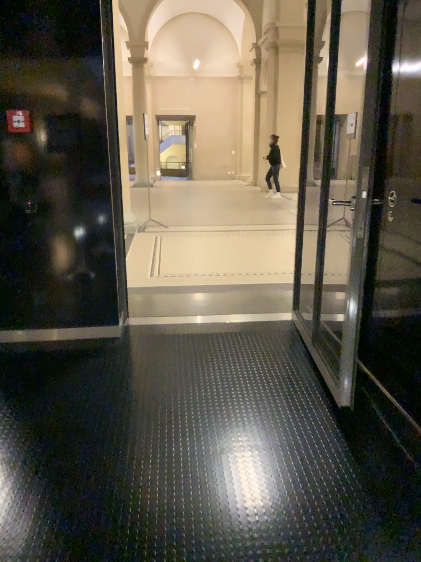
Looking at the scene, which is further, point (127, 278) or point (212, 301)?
point (127, 278)

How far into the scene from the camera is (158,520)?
5.97ft

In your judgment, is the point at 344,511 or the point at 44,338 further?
the point at 44,338

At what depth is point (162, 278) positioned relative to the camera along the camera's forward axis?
185 inches

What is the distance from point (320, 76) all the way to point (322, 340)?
1.53 m

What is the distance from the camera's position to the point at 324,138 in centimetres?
267

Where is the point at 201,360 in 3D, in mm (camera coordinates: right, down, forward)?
(-51, 556, 3061)

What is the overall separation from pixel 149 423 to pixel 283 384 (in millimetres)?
835

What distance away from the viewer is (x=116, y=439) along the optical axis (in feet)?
7.52

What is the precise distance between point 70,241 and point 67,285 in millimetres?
306

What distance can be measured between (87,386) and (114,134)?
173 centimetres

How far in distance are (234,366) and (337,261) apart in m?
0.92

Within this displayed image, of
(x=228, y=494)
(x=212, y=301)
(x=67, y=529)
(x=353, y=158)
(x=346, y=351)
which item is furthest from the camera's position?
(x=212, y=301)

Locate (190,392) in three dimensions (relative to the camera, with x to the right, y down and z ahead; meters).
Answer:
(-0.11, 0.67, 2.68)

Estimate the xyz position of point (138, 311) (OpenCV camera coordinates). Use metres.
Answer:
(-0.59, 0.31, 3.89)

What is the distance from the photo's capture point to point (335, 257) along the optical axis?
9.27 ft

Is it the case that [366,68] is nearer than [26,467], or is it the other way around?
[366,68]

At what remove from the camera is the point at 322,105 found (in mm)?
2621

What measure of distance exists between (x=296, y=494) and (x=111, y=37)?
2962 millimetres

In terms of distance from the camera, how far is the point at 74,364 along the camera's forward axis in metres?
3.01

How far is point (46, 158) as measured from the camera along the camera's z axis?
298 cm

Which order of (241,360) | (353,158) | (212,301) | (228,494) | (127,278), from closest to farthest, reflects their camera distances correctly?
(228,494) → (353,158) → (241,360) → (212,301) → (127,278)

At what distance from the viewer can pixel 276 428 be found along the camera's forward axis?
2.37 metres
